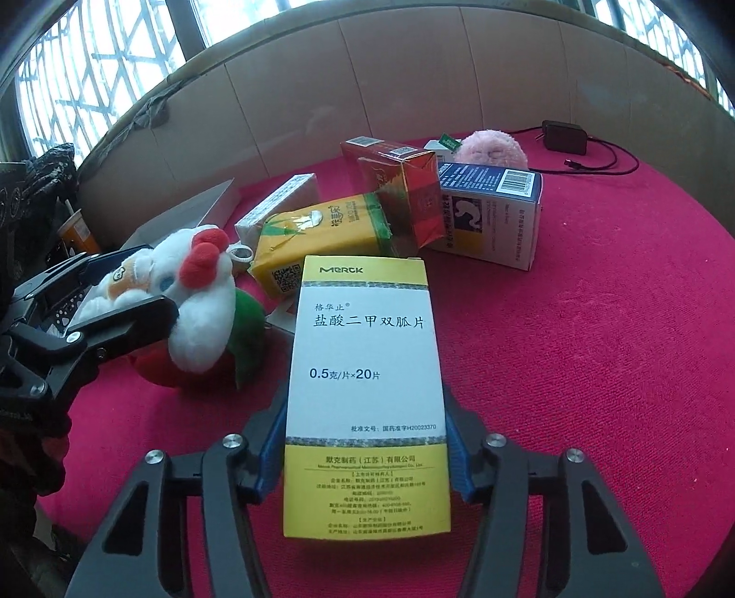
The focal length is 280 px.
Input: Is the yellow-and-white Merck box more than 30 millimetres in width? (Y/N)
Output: Y.
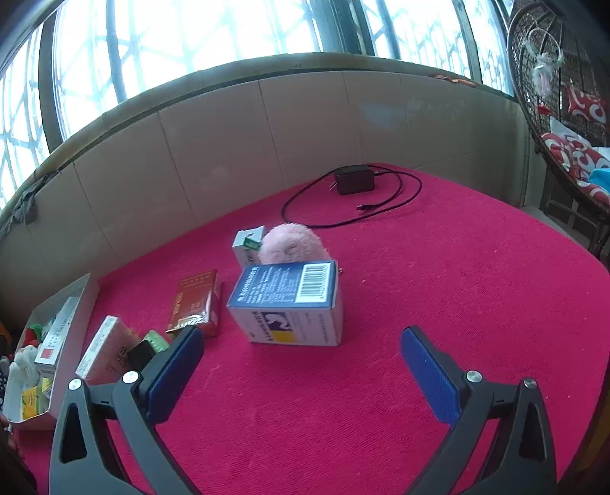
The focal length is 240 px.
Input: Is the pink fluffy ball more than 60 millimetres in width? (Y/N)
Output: N.
